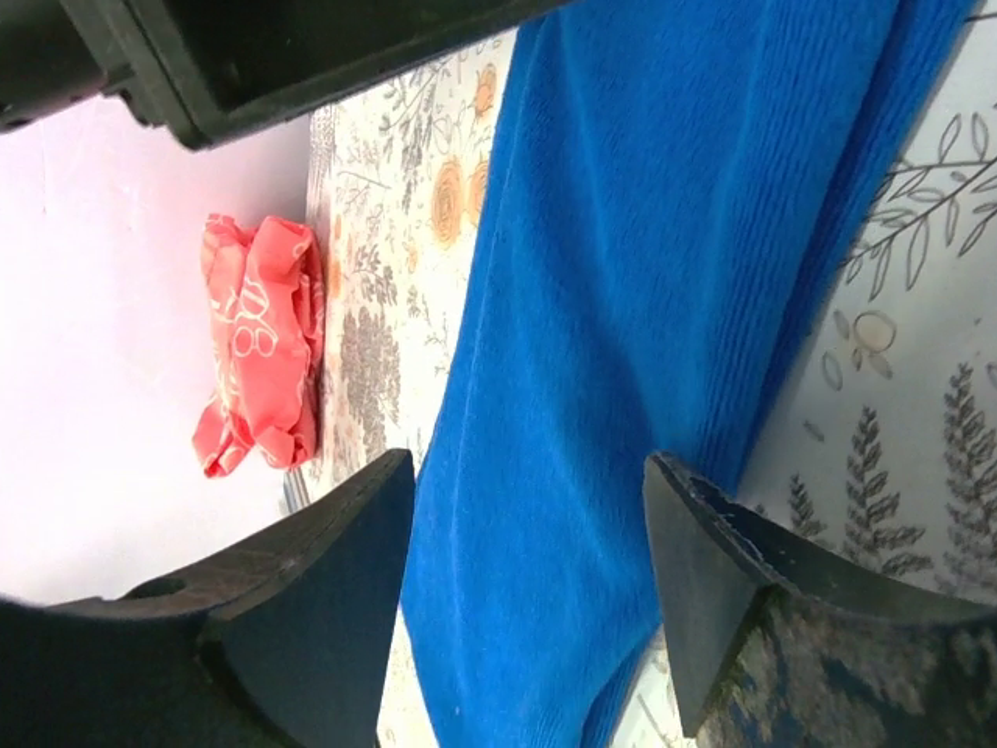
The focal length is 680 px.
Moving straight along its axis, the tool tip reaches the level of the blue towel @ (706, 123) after five centimetres.
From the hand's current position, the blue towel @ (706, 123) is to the right.
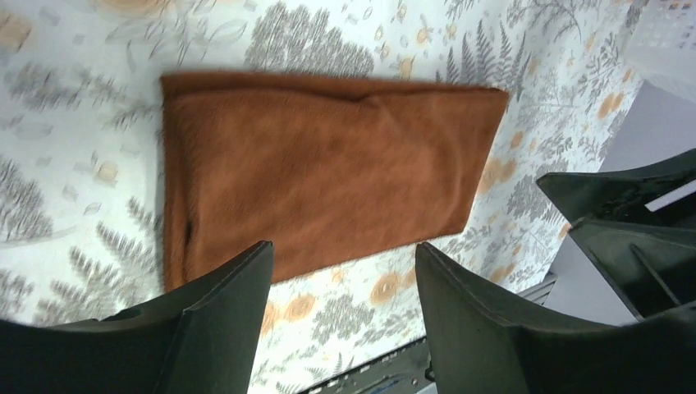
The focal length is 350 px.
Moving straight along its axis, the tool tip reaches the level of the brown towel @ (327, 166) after nine centimetres.
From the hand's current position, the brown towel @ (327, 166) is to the left.
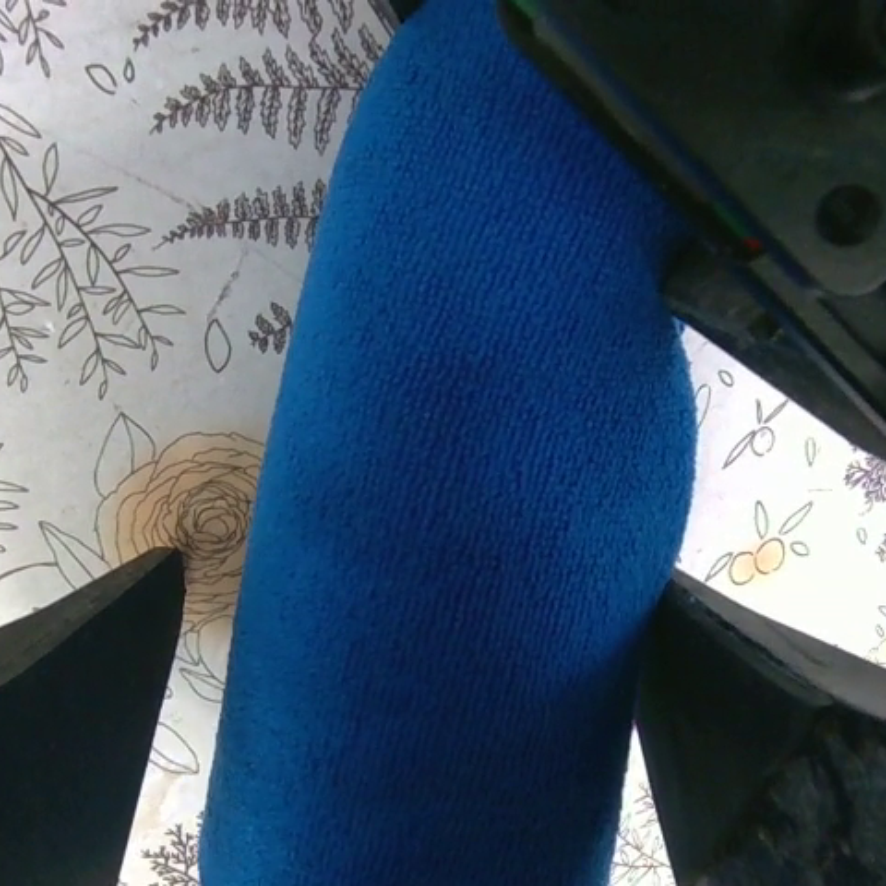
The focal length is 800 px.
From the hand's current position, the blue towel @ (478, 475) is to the right.
